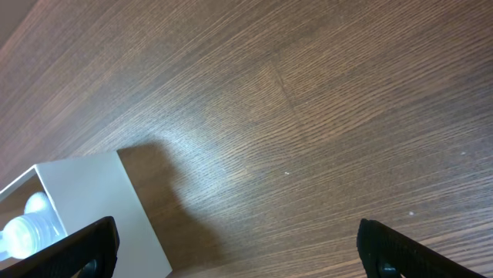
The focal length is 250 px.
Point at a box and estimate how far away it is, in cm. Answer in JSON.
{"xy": [85, 192], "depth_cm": 28.6}
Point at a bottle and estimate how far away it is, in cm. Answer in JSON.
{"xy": [22, 227], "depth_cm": 24.0}
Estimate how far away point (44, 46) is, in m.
0.387
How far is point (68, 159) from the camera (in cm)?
28.8
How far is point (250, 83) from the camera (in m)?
0.274
